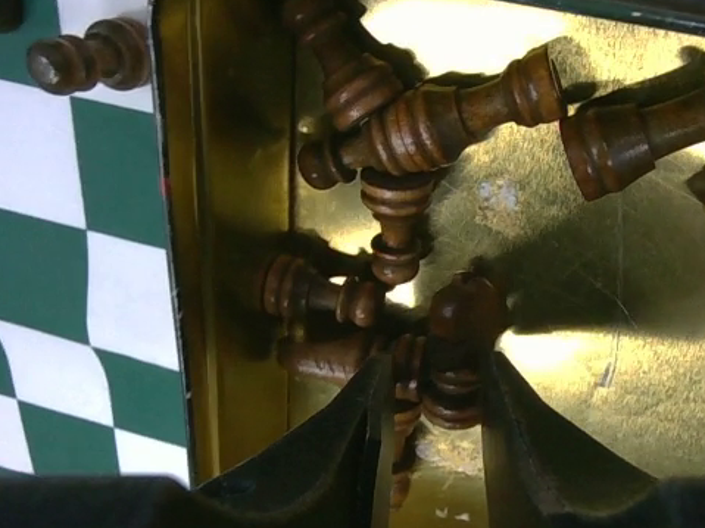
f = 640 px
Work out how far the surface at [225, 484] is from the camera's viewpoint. The depth is 0.076 m.
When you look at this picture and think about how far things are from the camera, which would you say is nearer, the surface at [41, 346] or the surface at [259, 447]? The closer one is the surface at [259, 447].
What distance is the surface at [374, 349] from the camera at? About 0.155 m from the camera.
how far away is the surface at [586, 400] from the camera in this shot I'd say 0.157 m.
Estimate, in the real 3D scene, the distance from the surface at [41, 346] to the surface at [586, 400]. Approximately 0.169 m.
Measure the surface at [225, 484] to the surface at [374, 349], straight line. Estimated: 0.081 m.
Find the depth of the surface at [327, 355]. 0.157 m, roughly.
